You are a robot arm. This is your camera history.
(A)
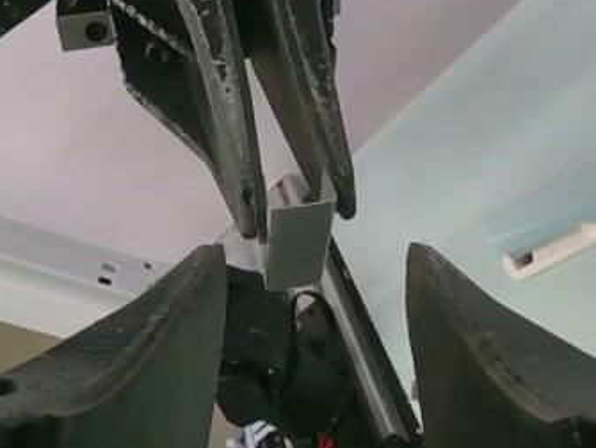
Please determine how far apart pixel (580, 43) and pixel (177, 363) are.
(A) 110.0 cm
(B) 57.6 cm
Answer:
B
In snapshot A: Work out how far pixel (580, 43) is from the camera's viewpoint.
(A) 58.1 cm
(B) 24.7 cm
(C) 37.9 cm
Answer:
A
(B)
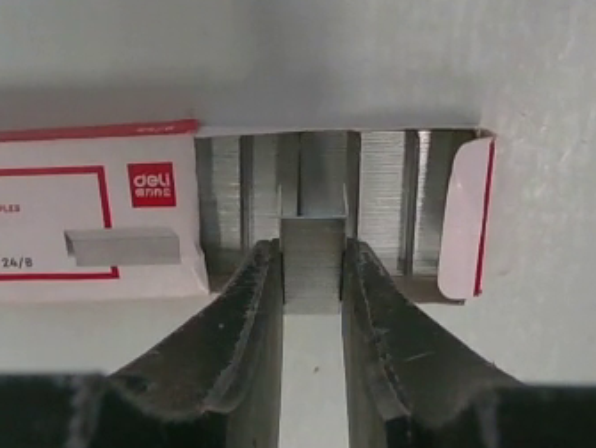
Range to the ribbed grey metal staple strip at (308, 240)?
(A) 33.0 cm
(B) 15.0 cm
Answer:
B
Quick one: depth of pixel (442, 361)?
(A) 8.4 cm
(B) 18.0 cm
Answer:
A
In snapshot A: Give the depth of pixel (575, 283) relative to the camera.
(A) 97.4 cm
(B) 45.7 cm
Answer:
B
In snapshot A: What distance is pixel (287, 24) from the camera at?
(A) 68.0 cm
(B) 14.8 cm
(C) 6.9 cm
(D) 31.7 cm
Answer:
B
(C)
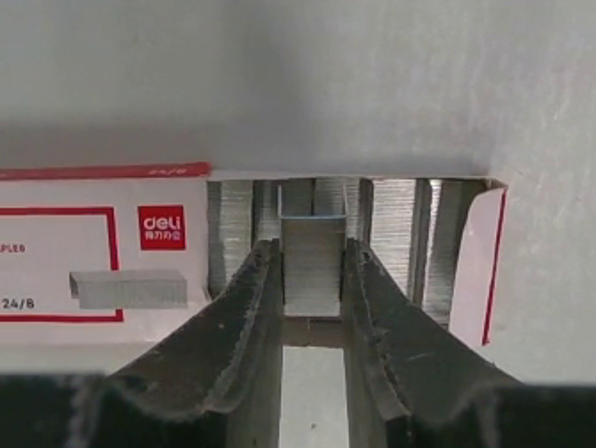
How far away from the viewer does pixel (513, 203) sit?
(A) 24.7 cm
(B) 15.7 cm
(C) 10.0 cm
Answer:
B
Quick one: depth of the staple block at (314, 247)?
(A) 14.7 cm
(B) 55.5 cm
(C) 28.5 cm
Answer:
A
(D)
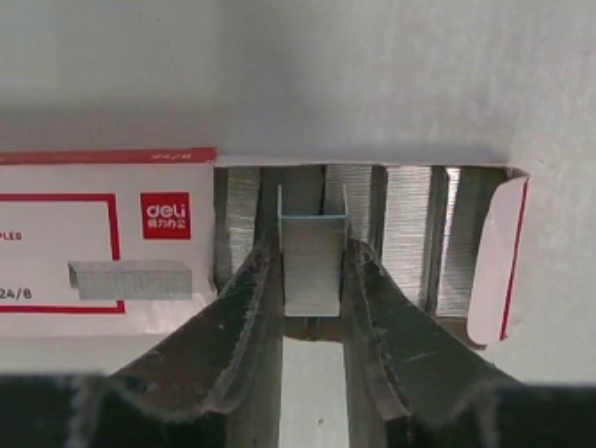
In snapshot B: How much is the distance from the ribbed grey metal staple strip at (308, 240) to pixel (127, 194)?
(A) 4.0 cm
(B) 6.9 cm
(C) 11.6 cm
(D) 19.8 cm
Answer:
A
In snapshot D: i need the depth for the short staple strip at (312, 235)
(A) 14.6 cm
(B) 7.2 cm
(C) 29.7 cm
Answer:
A
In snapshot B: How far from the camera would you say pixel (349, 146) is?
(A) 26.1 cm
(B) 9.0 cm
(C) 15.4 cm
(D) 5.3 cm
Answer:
C
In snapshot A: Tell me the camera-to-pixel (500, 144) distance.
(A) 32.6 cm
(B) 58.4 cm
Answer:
B
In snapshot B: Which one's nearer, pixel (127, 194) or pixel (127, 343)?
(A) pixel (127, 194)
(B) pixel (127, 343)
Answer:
A
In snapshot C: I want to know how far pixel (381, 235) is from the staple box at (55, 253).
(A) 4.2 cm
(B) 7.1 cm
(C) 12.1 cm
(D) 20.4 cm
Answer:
B
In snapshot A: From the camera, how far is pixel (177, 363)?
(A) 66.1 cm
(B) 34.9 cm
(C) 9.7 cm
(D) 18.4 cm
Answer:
C
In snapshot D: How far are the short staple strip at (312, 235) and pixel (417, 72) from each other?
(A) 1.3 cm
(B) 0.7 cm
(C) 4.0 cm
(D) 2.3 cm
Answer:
C
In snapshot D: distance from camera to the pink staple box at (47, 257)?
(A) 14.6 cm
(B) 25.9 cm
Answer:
A
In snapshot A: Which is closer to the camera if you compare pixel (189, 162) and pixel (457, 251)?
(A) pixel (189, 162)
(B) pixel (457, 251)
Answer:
B
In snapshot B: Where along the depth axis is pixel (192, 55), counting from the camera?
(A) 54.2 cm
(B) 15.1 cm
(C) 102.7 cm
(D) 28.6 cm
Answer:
B
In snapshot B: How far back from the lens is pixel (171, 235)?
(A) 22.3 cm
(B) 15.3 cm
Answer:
B
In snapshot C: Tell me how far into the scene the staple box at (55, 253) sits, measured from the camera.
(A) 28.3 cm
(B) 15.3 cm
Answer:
B
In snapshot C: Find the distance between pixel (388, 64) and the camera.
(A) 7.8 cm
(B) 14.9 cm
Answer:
B
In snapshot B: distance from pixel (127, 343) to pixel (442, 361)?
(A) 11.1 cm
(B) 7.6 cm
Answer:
A
